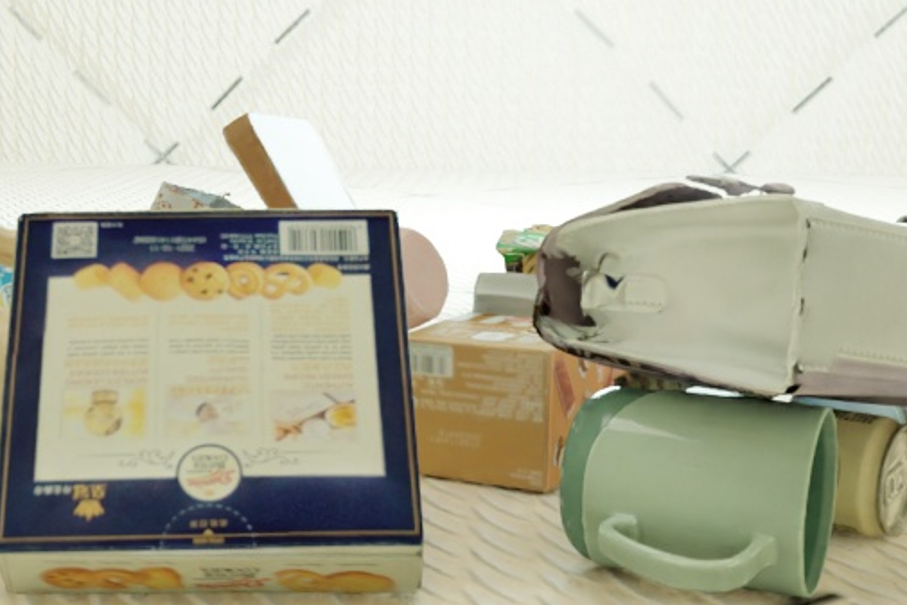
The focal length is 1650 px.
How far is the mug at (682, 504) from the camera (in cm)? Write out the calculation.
Opposite edges: (560, 487), (836, 487)
Real size ~ 11.9 cm
Size in pixels = 836 - 560 = 276 px
Depth = focal length * real size / size in pixels = 1650 * 11.9 / 276 = 71.1 cm
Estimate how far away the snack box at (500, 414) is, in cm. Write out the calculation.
Opposite edges: (412, 376), (616, 376)
Real size ~ 11.2 cm
Size in pixels = 616 - 412 = 204 px
Depth = focal length * real size / size in pixels = 1650 * 11.2 / 204 = 90.6 cm
